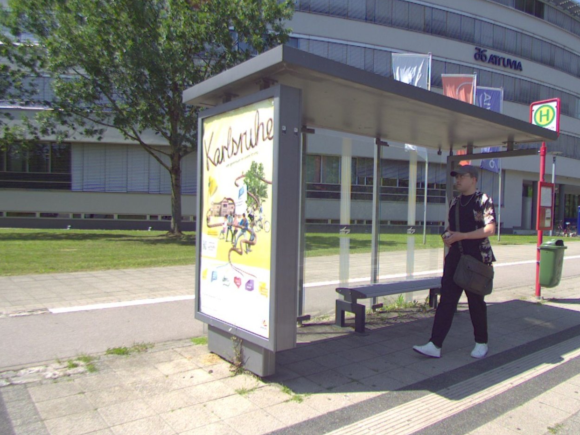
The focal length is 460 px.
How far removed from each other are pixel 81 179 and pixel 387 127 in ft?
81.5

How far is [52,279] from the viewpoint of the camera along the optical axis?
768 centimetres

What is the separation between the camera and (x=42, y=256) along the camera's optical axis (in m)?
10.2

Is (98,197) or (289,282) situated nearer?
(289,282)

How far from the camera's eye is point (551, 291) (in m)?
7.71

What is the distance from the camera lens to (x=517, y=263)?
1181cm

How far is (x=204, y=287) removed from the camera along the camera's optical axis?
14.1 feet

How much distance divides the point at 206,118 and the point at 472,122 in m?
2.79

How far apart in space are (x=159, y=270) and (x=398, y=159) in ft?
77.8

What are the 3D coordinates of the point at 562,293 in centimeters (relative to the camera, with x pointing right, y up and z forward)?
(458, -123, 754)

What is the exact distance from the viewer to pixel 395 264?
10858 millimetres

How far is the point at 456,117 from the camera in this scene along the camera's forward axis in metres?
4.78

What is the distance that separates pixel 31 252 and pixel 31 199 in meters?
18.2

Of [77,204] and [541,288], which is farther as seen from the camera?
[77,204]

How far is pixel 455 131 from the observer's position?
18.5 ft

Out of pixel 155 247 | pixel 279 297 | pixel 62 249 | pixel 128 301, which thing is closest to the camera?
pixel 128 301

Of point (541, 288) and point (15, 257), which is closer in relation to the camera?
point (541, 288)

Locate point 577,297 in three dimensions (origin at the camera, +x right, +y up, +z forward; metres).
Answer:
(4.76, -1.26, 7.41)

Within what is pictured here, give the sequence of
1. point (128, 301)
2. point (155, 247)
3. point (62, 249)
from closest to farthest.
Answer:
1. point (128, 301)
2. point (62, 249)
3. point (155, 247)

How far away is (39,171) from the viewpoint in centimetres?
2663

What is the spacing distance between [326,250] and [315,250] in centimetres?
33

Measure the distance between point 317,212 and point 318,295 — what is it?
71.3 feet

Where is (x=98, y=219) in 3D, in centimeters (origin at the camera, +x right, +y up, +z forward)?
(-1079, -12, 2680)
